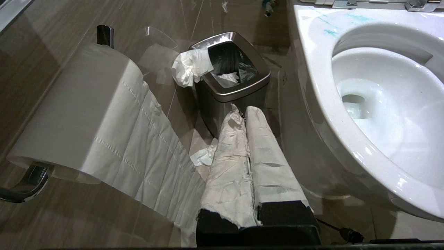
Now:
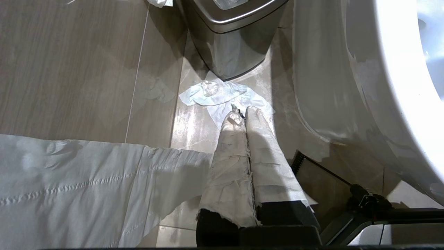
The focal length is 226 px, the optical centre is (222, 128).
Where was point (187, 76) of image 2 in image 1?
[196, 143]
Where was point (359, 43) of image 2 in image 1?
[308, 99]
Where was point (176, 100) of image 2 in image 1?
[186, 161]
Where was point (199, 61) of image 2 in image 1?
[206, 131]
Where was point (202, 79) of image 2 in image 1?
[208, 144]
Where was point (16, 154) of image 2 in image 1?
[149, 99]
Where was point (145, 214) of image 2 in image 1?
[171, 193]
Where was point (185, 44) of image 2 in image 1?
[196, 120]
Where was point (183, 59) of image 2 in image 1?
[194, 130]
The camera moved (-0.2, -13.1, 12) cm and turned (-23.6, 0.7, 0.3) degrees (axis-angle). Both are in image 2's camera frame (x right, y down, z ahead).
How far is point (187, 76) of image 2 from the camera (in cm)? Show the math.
Match in image 1: (196, 143)
Lens distortion: small
Without the rotation = (196, 143) rotated by (23.6, -0.7, -0.3) degrees = (191, 47)
Parallax in y = 47 − 76 = -29 px
Pixels from centre = 47 − 128 = -81 px
Depth = (focal length × move down − pixels from centre × move ahead) / parallax = (226 × (-13.1) − (-81) × 12) / (-29) = (-2960.6 − (-972)) / (-29) = -1988.6 / (-29) = 68.6 cm
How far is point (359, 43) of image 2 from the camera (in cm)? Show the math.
Match in image 1: (308, 99)
Lens distortion: small
Without the rotation = (308, 99) rotated by (23.6, -0.7, -0.3) degrees = (318, -7)
Parallax in y = -7 − 43 = -50 px
Pixels from centre = -7 − 128 = -135 px
Depth = (focal length × move down − pixels from centre × move ahead) / parallax = (226 × (-13.1) − (-135) × 12) / (-50) = (-2960.6 − (-1620)) / (-50) = -1340.6 / (-50) = 26.8 cm
